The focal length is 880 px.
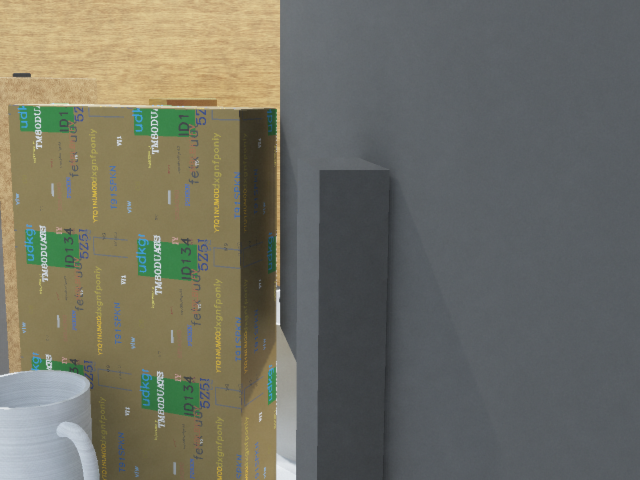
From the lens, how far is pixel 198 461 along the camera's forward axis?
0.64 m

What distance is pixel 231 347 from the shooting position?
2.017ft

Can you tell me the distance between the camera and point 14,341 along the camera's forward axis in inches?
129.62

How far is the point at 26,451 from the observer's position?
581 millimetres

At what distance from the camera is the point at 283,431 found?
29.12 inches

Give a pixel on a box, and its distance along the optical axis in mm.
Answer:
(154, 279), 631 mm

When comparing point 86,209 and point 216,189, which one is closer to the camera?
point 216,189

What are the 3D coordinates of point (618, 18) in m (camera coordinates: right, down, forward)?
(0.052, -0.039, 0.153)

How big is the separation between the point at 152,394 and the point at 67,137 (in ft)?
0.65

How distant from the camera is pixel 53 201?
2.148 feet

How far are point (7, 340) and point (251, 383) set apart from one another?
288.1cm

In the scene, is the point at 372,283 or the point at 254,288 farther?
the point at 254,288

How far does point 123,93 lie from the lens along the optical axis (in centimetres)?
439.0

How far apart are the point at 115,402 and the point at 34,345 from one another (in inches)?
3.23

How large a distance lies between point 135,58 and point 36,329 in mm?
3845

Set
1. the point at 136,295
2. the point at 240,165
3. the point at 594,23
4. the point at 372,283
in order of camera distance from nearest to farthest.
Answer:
the point at 594,23 → the point at 372,283 → the point at 240,165 → the point at 136,295

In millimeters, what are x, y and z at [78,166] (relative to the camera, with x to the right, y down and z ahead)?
(-176, -54, 641)

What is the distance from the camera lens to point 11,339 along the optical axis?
3.28 metres
